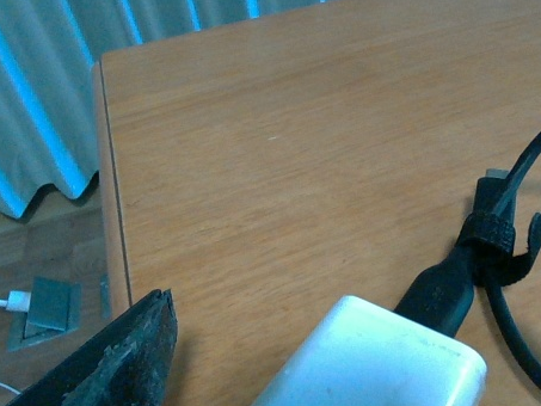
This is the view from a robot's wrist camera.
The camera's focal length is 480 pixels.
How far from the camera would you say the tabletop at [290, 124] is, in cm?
Approximately 23.8 cm

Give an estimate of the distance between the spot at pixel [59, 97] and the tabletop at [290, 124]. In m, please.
Approximately 0.967 m

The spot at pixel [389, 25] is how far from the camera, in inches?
Approximately 13.3 in

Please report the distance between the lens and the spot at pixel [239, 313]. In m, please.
Approximately 0.143 m

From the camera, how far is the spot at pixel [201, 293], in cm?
Approximately 15.2 cm

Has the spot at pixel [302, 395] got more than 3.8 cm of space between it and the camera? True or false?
True

